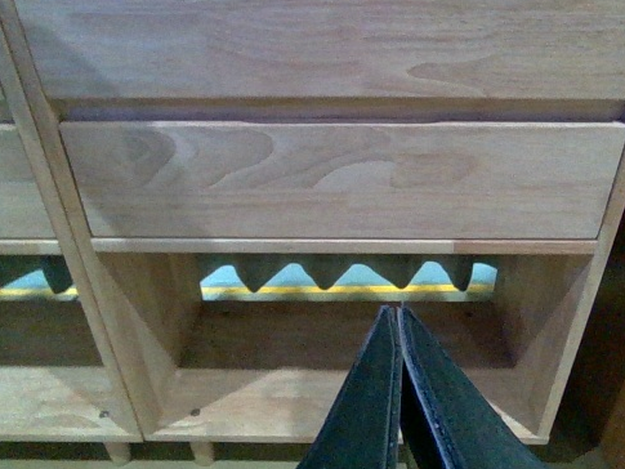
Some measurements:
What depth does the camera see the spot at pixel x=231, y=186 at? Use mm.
525
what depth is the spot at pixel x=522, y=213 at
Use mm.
515
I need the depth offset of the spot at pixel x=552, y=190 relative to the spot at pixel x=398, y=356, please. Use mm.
411
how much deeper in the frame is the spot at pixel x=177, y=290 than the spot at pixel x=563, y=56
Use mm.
450
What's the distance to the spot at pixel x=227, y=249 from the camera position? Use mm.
570
